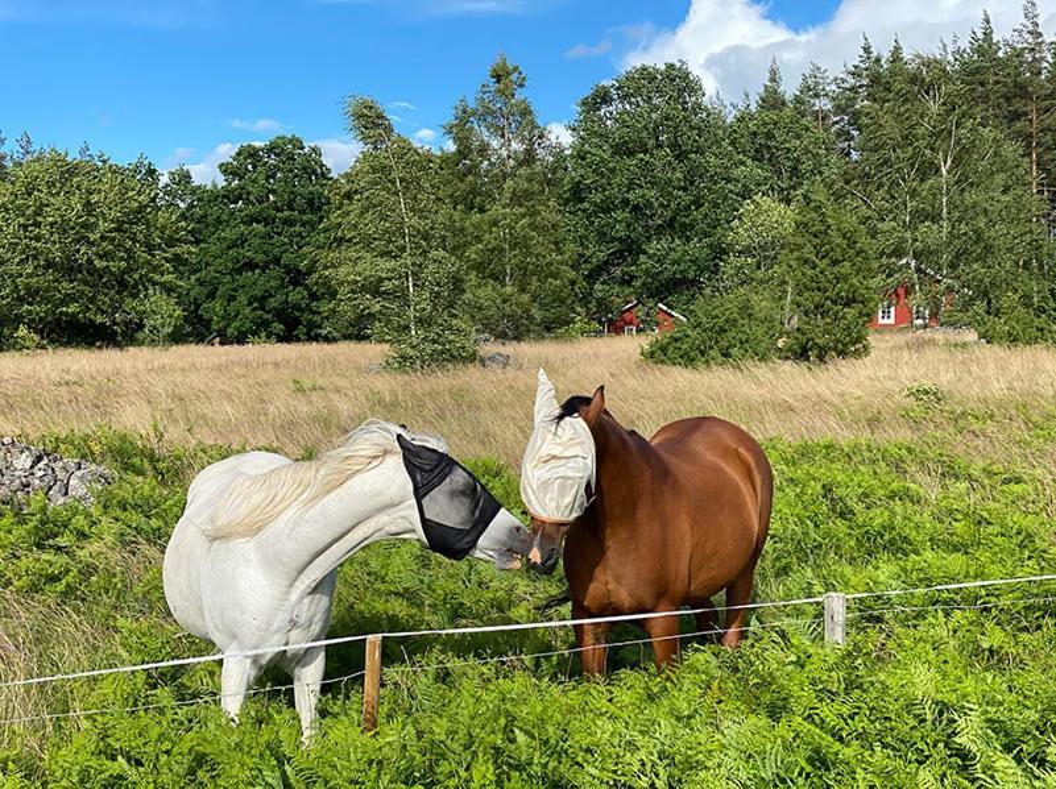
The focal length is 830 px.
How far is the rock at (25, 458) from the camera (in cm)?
763.3
